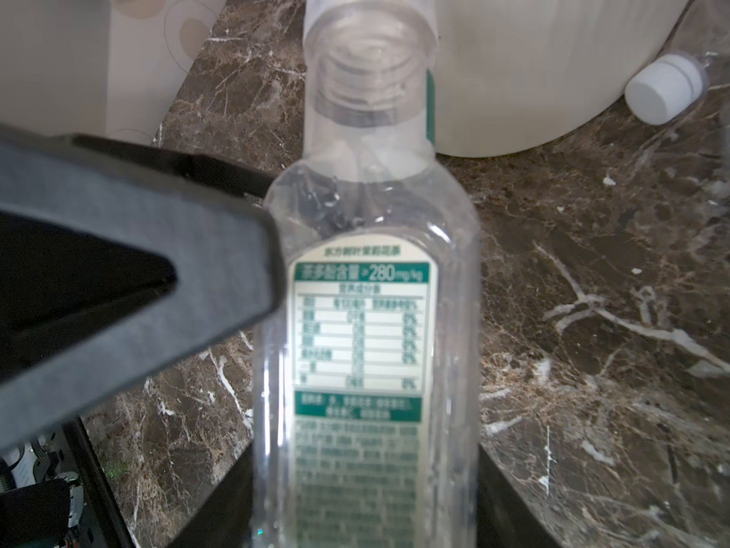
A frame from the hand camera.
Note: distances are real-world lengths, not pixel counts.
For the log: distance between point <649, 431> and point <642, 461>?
around 0.015 m
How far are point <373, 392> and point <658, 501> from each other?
around 0.196 m
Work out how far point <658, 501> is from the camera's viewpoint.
around 0.158 m
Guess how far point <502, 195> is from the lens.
around 0.225 m
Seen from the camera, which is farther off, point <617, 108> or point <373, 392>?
point <617, 108>
